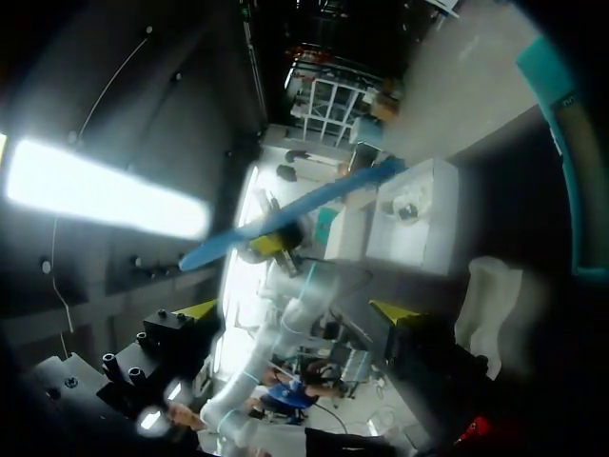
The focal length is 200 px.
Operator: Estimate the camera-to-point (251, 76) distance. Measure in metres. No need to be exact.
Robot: Maybe 3.04 metres.
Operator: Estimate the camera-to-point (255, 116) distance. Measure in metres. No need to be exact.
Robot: Maybe 4.26 metres.
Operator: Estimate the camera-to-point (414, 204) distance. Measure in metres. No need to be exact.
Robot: Maybe 0.52 metres.
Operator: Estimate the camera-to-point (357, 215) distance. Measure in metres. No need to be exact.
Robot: Maybe 1.15 metres.
